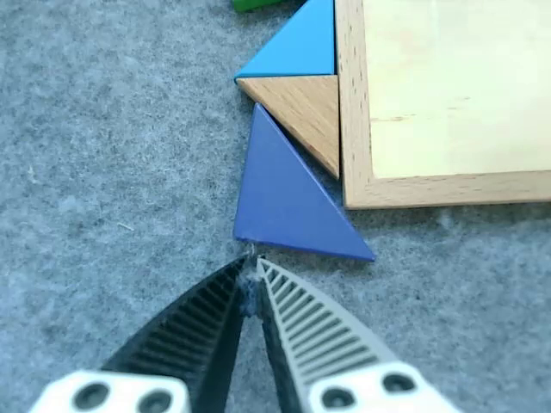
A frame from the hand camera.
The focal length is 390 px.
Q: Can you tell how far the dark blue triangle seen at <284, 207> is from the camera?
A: The dark blue triangle seen at <284, 207> sits 4.9 in from the camera.
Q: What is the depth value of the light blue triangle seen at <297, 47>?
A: The depth of the light blue triangle seen at <297, 47> is 5.0 in.
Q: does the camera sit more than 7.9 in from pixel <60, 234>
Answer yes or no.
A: No.
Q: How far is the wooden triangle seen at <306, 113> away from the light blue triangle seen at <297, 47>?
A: The actual distance between the wooden triangle seen at <306, 113> and the light blue triangle seen at <297, 47> is close to 0.9 in.
